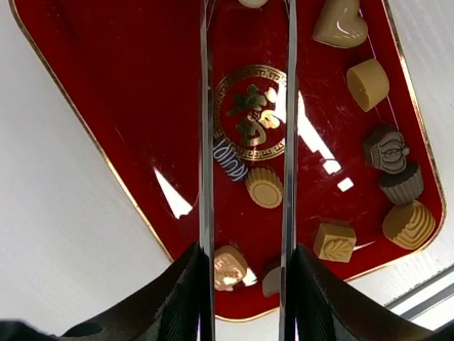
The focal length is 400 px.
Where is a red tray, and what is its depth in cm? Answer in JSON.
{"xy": [110, 23], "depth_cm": 21.3}
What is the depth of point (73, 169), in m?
0.247
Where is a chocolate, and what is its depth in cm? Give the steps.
Position in the image: (402, 187)
Endpoints: (385, 193), (421, 177)
Size in pixels = √((421 - 385)² + (193 - 177)²) = 39 px
Actual size ≈ 2.3 cm
Distance = focal length · actual size / size in pixels = 400 · 2.3 / 39 = 23.6 cm
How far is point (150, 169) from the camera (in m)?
0.247
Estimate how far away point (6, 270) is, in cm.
27.4
